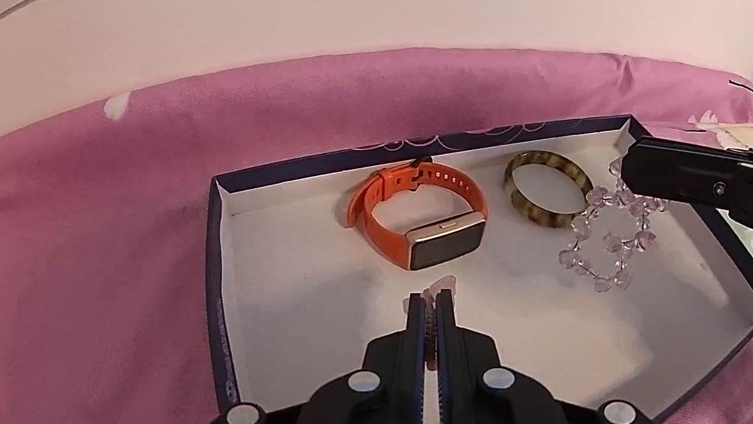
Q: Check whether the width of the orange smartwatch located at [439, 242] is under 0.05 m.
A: no
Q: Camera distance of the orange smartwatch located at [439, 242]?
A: about 18.6 cm
